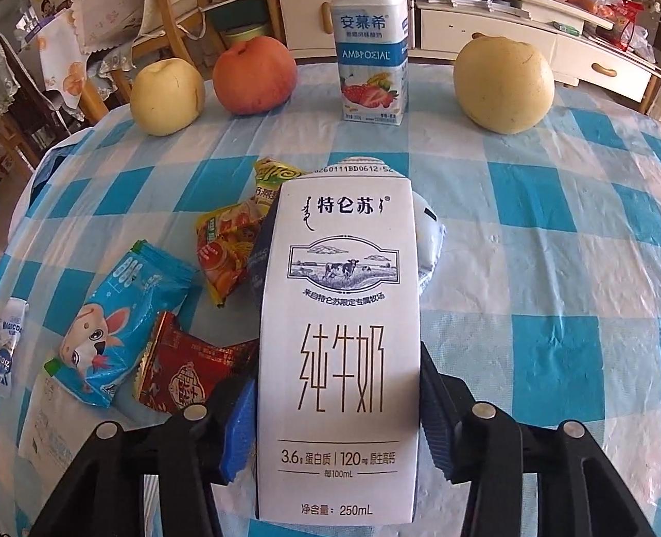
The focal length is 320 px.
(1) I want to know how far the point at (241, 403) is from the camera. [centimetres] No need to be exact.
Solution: 8 cm
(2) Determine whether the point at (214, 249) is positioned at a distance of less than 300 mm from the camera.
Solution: Yes
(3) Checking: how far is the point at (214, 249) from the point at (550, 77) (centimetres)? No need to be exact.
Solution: 25 cm
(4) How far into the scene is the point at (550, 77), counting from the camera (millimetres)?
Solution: 155 mm
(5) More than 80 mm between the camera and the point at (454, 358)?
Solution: Yes
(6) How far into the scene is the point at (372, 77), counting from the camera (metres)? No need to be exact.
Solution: 0.19 m
